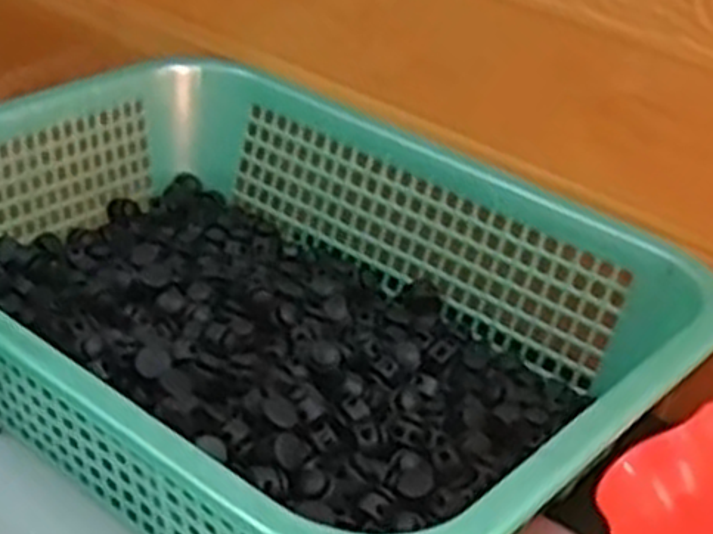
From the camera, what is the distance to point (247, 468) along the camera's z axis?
1.565 ft

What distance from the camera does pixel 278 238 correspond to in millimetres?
711

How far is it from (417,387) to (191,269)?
163 mm

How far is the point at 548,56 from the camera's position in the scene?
24.12 inches

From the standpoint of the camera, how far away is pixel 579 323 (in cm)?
61.5

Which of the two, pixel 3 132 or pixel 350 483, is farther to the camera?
pixel 3 132

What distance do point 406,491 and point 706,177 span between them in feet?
0.720

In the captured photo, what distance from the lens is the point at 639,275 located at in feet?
1.936

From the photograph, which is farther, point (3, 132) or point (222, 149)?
point (222, 149)

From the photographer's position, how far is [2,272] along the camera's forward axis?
62.8cm

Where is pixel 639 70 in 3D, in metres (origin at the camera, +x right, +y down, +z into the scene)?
(0.140, -0.098, 0.582)

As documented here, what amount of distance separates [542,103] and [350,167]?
13.2 centimetres

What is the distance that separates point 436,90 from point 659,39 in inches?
5.52

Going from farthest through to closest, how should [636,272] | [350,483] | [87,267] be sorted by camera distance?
[87,267]
[636,272]
[350,483]

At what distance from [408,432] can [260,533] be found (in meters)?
0.136

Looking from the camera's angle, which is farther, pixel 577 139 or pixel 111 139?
pixel 111 139

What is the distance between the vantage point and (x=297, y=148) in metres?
0.718

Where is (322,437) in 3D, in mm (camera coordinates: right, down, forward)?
(-15, 77, 510)

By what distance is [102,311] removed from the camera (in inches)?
23.73

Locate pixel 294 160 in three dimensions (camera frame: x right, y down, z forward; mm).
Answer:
(-40, -67, 721)

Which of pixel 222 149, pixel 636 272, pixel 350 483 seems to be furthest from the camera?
pixel 222 149

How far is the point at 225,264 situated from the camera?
0.663 metres

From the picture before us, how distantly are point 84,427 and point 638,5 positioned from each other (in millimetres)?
333
